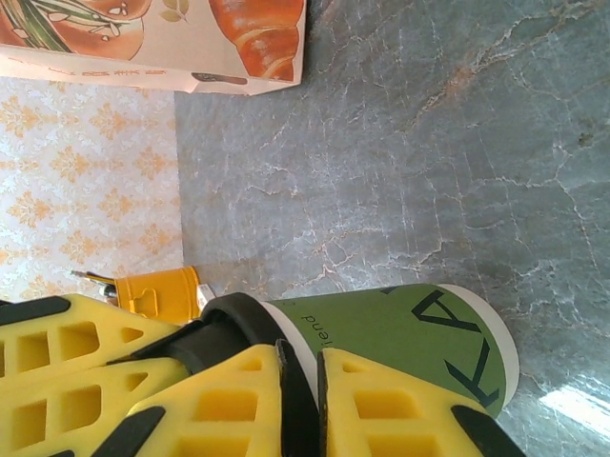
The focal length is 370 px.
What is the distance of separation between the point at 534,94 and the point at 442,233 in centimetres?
6.2

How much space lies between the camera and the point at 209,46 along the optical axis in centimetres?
20.8

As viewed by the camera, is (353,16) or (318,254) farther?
(318,254)

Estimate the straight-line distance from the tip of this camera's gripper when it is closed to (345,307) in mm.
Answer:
28

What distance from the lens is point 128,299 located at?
51.2cm

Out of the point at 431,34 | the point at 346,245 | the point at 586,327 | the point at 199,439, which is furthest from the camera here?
the point at 346,245

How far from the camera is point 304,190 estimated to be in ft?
0.81

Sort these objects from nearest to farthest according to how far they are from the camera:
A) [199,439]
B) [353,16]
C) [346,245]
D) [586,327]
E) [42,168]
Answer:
[199,439] → [586,327] → [353,16] → [346,245] → [42,168]

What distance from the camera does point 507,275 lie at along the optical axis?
0.14 m

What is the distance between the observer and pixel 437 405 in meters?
0.06

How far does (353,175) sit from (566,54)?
109 millimetres

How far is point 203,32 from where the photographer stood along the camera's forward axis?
0.678 ft

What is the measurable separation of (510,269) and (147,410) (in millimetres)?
124

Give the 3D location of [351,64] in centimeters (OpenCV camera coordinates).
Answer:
(2.2, -8.3, 19.1)

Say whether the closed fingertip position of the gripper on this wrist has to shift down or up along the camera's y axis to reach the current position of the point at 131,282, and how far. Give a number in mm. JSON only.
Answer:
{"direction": "down", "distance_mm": 46}

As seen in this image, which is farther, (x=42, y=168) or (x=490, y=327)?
(x=42, y=168)

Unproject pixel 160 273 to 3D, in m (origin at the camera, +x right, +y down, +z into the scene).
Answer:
(-0.219, 0.071, 0.549)

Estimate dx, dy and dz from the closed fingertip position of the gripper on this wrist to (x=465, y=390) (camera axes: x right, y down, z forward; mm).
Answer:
(48, 16, 22)

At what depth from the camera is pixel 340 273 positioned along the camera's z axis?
0.737 ft

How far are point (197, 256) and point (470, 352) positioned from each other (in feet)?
1.40

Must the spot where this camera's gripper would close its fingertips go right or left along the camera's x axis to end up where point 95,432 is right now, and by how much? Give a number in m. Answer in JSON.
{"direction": "left", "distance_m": 0.053}

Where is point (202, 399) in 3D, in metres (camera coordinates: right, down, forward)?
(-0.019, 0.032, 0.068)

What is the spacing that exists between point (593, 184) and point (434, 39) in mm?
81

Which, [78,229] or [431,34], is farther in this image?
[78,229]

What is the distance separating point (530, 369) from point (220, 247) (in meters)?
0.33

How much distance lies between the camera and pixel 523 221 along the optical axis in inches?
5.03

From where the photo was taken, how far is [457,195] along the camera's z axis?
149mm
